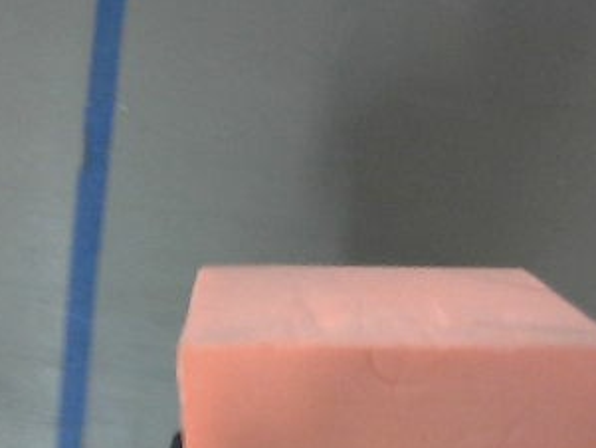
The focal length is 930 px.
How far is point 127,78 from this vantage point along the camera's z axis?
1.090ft

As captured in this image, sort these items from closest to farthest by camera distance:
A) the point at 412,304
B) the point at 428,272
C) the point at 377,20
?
1. the point at 412,304
2. the point at 428,272
3. the point at 377,20

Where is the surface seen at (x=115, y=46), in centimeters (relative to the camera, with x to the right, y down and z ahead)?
(-6.4, -6.3, 33.1)

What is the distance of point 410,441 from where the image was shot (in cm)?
12.7

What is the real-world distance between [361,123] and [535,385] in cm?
21.8

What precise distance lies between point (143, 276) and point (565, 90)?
168 mm

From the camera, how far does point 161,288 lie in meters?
0.344

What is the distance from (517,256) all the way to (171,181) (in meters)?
0.131

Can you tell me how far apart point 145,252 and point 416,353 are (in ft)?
0.751

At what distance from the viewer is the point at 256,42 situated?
0.331 metres

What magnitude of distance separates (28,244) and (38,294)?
1.9 centimetres

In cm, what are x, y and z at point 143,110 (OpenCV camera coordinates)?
(-5.5, -4.1, 33.4)

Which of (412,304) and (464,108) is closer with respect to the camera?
(412,304)

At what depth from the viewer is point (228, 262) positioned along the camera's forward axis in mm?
343

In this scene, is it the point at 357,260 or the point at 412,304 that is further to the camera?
the point at 357,260

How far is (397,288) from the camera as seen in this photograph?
0.514 feet

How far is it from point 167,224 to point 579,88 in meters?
0.157

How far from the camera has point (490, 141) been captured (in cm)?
33.6

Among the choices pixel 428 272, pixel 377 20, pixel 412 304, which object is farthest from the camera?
pixel 377 20

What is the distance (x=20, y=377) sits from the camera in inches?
13.72

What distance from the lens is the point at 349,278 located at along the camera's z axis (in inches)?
6.42

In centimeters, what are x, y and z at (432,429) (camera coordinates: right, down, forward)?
(1.8, 2.8, 12.6)

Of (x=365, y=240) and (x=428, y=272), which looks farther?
(x=365, y=240)
